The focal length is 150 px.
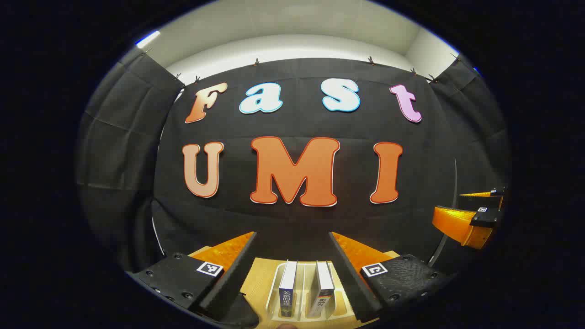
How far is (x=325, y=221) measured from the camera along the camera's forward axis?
24.93 inches

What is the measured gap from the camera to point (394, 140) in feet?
1.748

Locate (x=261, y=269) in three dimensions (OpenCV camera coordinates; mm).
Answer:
(-148, 587, 558)

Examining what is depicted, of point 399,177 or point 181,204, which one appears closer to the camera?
point 399,177

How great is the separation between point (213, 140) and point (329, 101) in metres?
0.649

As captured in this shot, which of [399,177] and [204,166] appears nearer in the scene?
[399,177]

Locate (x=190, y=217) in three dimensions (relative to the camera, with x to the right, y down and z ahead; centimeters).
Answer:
(-63.8, 36.7, 72.1)

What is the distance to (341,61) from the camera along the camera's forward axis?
0.628m

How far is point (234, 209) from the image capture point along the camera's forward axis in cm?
67.7

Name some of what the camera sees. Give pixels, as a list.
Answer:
- white slotted bookshelf [274, 292]

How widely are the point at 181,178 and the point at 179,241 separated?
547mm

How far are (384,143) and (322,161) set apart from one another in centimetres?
29.7

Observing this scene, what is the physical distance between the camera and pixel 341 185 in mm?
617

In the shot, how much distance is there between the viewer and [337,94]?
62.7cm

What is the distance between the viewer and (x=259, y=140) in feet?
2.197

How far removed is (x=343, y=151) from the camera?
61.4cm

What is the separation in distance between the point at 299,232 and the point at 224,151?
0.598 meters

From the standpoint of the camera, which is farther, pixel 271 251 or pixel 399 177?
pixel 271 251
